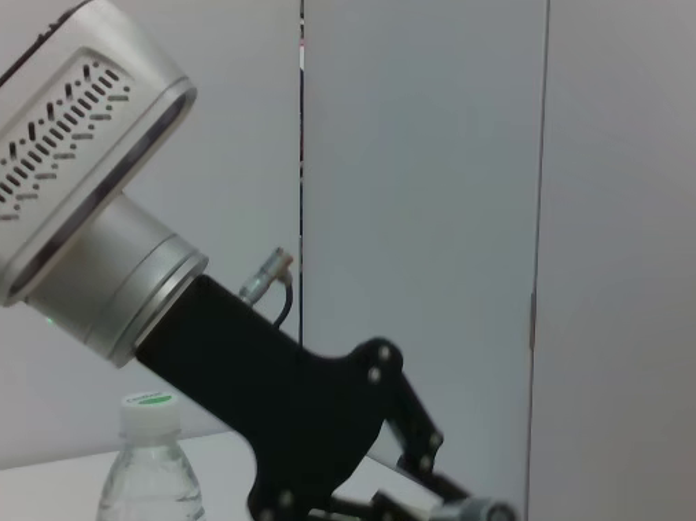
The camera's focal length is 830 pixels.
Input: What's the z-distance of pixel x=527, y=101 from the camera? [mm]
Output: Around 669 millimeters.
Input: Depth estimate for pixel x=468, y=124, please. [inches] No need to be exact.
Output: I'd say 29 inches.
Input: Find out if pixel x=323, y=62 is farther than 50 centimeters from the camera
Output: yes
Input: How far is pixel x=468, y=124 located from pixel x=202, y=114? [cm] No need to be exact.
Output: It's about 33 centimeters.
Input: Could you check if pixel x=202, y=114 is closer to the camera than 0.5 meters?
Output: no
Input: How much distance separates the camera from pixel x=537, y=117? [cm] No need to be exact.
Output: The depth is 66 centimeters.
